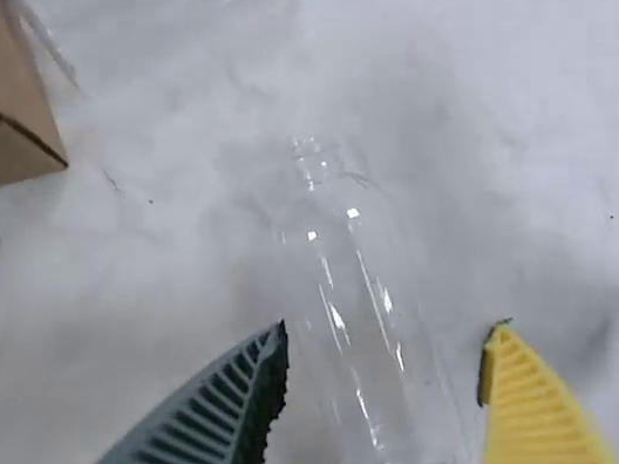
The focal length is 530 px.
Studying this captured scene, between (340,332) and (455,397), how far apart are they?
0.050m

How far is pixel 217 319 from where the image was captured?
18.7 centimetres

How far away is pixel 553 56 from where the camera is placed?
227mm

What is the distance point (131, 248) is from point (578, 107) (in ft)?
0.621

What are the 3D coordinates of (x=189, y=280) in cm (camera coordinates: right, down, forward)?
(-4.3, 1.7, 18.8)

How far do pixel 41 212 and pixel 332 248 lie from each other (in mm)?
102

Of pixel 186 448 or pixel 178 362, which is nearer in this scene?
pixel 186 448

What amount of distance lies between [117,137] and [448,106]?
128 millimetres

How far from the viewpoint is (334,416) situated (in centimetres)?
18.7

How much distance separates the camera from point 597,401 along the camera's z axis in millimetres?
202

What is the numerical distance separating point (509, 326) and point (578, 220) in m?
0.054

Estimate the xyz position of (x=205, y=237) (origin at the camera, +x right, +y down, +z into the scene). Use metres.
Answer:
(-0.037, 0.002, 0.192)

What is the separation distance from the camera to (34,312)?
7.08 inches

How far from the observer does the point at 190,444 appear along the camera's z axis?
8.9 cm

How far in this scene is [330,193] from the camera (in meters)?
0.202

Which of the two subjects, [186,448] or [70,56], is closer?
[186,448]

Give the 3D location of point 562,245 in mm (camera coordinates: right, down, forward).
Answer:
(102, 5, 211)

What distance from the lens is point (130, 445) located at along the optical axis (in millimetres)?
86

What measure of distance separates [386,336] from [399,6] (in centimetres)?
13.5

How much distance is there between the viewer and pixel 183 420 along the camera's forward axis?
3.71 inches
